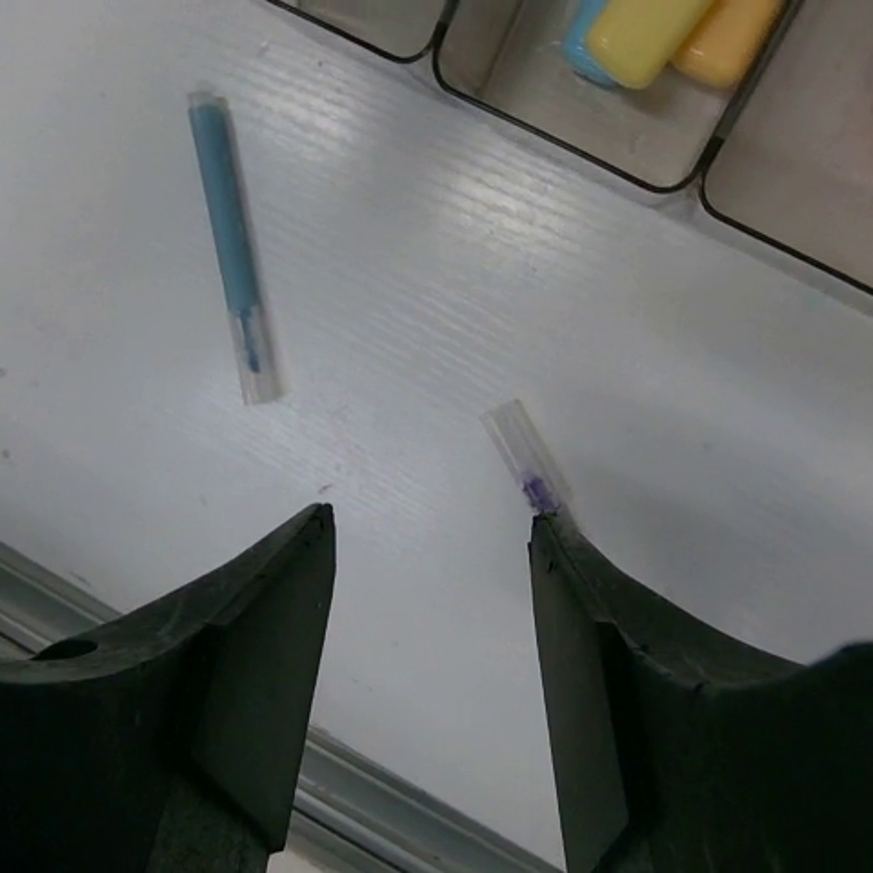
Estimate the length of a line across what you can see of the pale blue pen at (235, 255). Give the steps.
Actual size: about 12.0 cm
Endpoints: (204, 92), (264, 401)
Size in the image = sqrt((264 - 204)^2 + (401 - 92)^2) = 315 px
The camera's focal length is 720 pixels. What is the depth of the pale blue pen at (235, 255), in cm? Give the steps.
Distance from the camera = focal length * actual size / size in the image = 720 * 12.0 / 315 = 27.4 cm
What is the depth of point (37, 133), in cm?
28.9
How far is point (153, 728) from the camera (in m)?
0.063
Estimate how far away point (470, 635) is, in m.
0.294
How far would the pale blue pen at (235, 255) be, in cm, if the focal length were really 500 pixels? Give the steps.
Distance from the camera = focal length * actual size / size in the image = 500 * 12.0 / 315 = 19.0 cm
